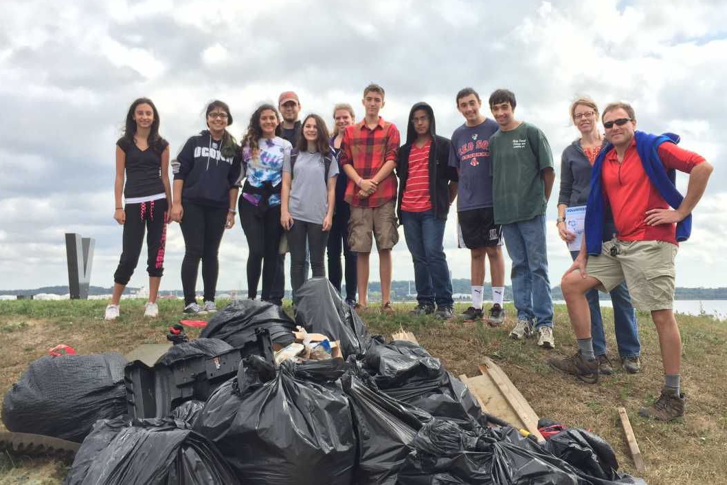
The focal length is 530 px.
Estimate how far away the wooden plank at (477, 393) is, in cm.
402.3
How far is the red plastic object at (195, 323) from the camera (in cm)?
386.9
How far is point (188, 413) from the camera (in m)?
2.54
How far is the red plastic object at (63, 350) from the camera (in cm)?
361.5
